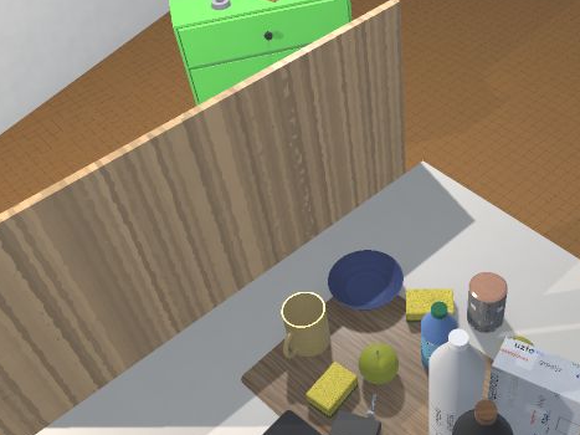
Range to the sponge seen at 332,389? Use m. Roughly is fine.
1.3 metres.
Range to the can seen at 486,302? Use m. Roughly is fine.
1.3 metres.
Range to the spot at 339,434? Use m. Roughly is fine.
1.2 metres.
